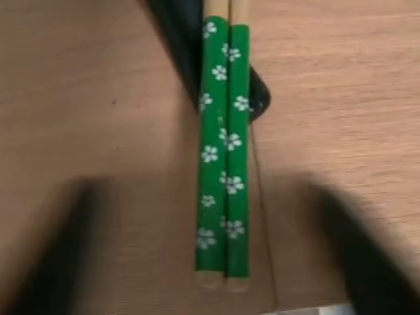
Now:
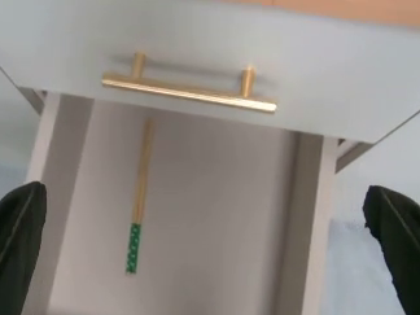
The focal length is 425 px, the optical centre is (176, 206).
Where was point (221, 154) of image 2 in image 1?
hidden
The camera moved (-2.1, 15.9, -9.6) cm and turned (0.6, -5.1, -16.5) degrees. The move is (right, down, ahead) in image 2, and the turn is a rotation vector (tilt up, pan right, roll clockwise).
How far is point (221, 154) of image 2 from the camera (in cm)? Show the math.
In image 1: hidden, so can't triangulate
Depth by eye ≈ 60.4 cm
